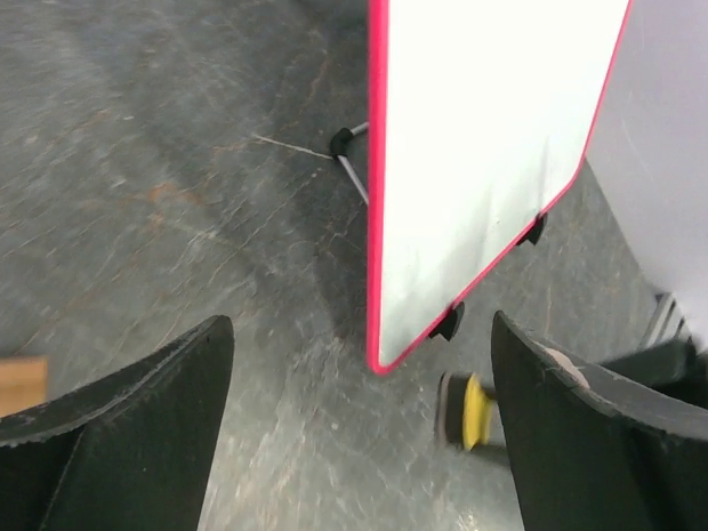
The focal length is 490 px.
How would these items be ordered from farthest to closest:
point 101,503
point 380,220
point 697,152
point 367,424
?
1. point 697,152
2. point 367,424
3. point 380,220
4. point 101,503

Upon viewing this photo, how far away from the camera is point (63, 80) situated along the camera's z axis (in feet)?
0.867

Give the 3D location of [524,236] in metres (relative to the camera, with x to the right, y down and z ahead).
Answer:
(0.159, -0.027, 0.454)

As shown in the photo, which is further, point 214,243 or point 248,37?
point 248,37

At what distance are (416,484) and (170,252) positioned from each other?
0.230 metres

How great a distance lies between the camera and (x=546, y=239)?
506 millimetres

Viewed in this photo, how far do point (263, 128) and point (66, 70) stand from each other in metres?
0.115

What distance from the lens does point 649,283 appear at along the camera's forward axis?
630 mm

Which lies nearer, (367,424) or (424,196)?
(424,196)

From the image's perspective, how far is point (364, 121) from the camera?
38.7 centimetres

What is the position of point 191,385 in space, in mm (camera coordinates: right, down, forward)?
(-37, 28, 114)

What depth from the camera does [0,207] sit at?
23.7cm

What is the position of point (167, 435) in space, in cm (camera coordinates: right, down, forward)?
(-3.8, 3.5, 10.1)

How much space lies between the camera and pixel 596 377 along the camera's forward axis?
0.306 feet

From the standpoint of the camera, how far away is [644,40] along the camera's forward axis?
20.76 inches

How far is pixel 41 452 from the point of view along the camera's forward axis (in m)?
0.064

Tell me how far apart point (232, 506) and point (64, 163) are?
20.4cm

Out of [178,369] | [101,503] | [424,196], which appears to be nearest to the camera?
[101,503]

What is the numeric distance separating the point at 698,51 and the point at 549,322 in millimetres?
327

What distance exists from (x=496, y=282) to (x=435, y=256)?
16.5 centimetres

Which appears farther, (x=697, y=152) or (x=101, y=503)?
(x=697, y=152)

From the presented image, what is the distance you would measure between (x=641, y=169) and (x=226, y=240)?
0.536 meters

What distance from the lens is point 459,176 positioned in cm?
28.2
